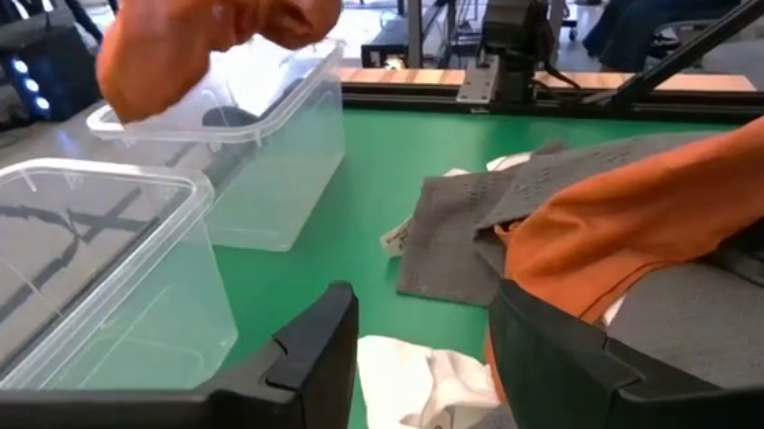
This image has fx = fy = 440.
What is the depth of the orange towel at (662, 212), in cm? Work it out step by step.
Real span ~ 6.2 cm
Edge pixels: (634, 162), (689, 259)
Span in the image = sqrt((689 - 634)**2 + (259 - 162)**2) = 112 px
Distance from the camera = focal length * real span / span in the image = 440 * 6.2 / 112 = 24.4 cm
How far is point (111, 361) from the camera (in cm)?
24.5
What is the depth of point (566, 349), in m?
0.070
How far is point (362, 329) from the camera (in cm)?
38.6
